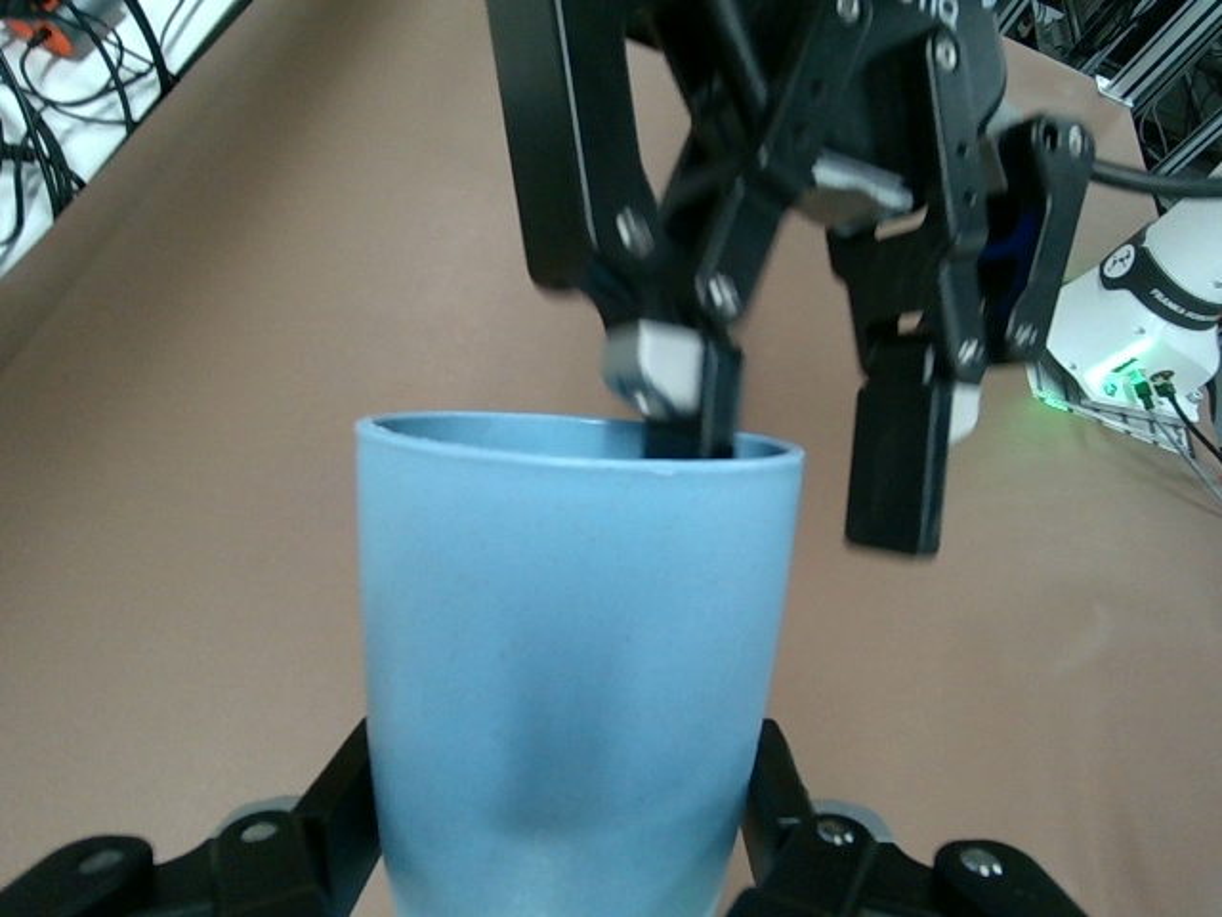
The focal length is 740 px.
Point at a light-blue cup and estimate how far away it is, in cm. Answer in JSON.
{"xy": [575, 597], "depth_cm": 10.5}
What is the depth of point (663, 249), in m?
0.135
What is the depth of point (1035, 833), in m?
0.590
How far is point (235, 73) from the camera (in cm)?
72.0
